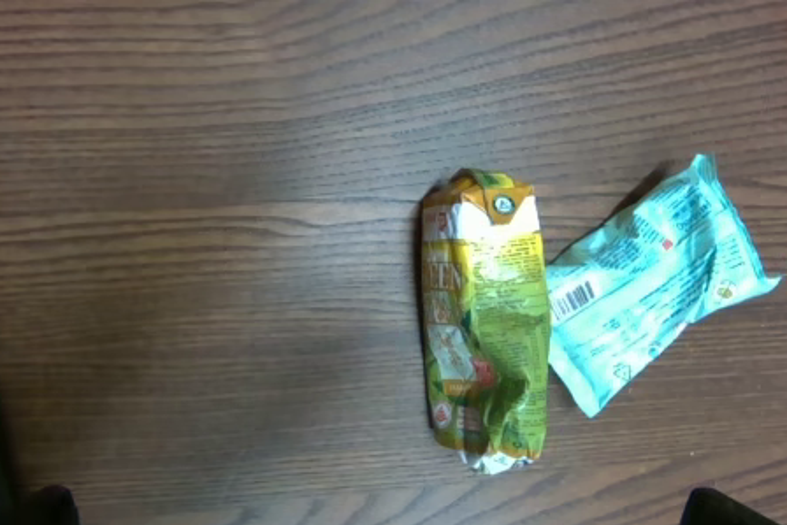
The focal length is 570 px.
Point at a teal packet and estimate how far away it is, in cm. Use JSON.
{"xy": [666, 266], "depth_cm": 29.6}
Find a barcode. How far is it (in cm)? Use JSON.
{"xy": [575, 299], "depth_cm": 29.4}
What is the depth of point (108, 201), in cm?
28.0
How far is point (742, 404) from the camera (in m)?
0.340
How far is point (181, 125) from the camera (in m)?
0.280
